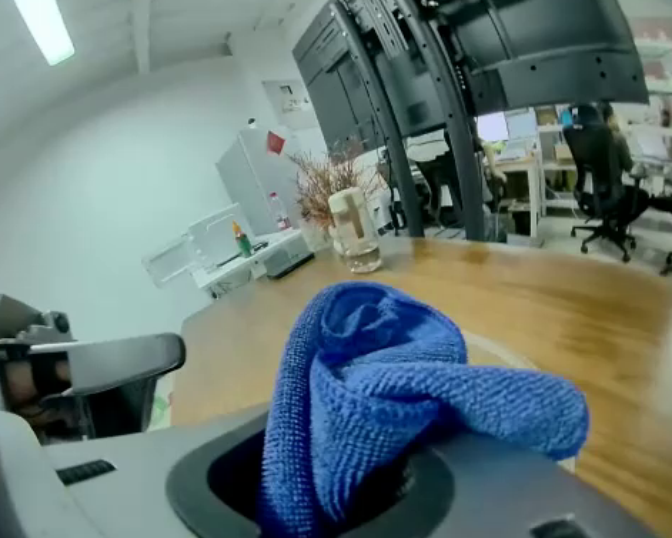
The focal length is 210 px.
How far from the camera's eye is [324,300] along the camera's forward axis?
102 millimetres

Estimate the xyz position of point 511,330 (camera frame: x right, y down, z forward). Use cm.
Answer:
(19.2, 6.1, 19.4)

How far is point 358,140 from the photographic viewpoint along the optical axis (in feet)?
2.844

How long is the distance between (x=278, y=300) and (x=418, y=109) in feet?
2.269

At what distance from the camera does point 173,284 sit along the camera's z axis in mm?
1660

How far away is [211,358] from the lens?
0.328 m

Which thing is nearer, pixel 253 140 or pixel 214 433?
pixel 214 433

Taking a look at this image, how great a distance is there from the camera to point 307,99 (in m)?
2.021

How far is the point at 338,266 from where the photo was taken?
53.0 centimetres

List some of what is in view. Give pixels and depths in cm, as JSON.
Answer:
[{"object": "cloth", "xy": [383, 393], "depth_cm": 6.4}]

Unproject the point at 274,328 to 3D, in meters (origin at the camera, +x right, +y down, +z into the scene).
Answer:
(-0.109, 0.105, 0.361)

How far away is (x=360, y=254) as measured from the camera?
428mm

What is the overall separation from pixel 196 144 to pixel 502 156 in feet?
9.246

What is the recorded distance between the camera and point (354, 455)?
5.5cm

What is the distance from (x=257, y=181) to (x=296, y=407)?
1674 millimetres

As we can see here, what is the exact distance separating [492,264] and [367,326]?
32.7cm
